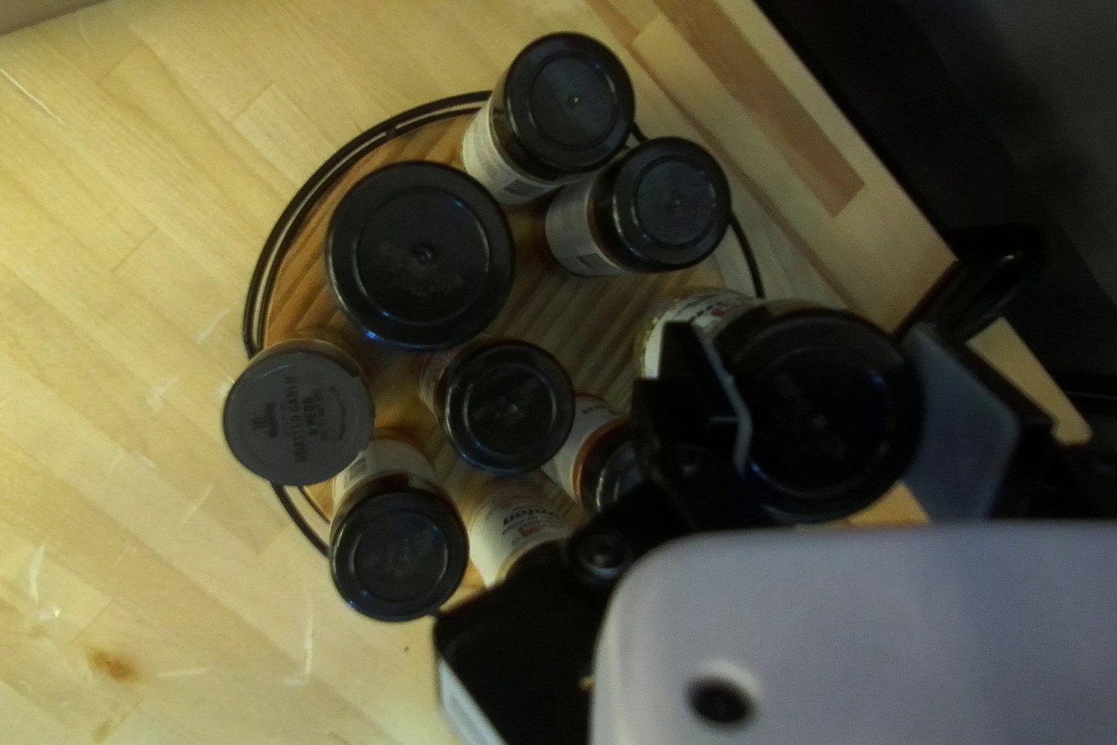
Distance of the black-lidded jar near [419, 244] from the lens, in centimetres? Answer in JSON. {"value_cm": 20.3}
To grasp the black-capped jar near [300, 412], what opening width is needed, in centimetres? Answer in JSON. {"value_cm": 4.3}
How far is the black-capped jar near [300, 412] from where the picture was taken, in centimetres? Answer in JSON. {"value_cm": 21.3}
I need the width of the black-lidded jar near [419, 244]. Answer in centimetres. Answer in JSON. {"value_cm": 5.2}
Now find how far the black-lidded jar near [419, 244] is from the black-capped jar near [300, 412]. Answer in centimetres. Answer in JSON. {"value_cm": 6.1}
